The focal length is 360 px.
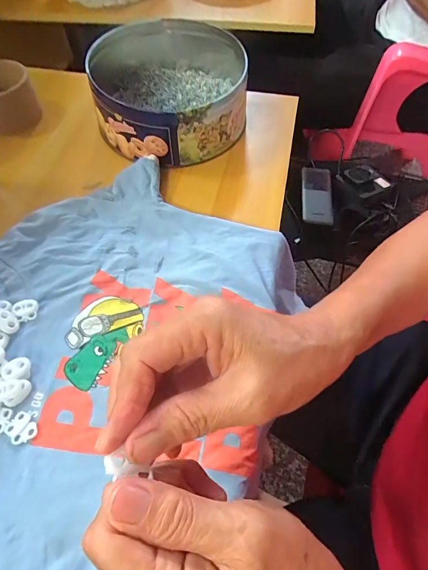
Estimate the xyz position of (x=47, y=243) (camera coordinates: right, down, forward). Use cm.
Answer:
(-16.8, -4.2, 36.1)

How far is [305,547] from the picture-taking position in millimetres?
166

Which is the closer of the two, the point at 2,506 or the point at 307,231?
the point at 2,506

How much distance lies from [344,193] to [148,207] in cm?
40.1

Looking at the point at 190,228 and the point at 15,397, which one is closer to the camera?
the point at 15,397

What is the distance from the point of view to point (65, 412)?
11.06 inches

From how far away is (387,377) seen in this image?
404 millimetres

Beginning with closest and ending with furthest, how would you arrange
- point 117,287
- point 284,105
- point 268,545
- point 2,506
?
point 268,545 → point 2,506 → point 117,287 → point 284,105

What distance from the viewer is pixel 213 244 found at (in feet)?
1.181

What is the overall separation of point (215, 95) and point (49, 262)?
1.016 ft

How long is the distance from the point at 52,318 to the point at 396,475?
338mm

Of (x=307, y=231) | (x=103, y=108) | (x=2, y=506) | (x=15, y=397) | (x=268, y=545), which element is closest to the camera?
(x=268, y=545)

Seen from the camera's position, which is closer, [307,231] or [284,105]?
[284,105]

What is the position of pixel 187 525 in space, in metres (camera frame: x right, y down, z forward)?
(-0.011, 0.103, 0.153)

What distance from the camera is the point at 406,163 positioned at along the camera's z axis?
1.174 m

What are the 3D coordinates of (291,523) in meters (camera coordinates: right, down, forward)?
(0.037, 0.113, 0.171)

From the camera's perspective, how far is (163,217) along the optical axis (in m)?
0.373

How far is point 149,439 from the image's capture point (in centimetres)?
16.4

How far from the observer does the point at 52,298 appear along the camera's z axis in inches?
13.03

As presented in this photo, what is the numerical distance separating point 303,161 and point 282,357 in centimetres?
62.5

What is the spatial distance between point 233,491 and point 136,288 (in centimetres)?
18.5

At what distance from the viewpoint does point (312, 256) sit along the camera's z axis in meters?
0.597

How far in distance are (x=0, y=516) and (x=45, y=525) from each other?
0.033 m
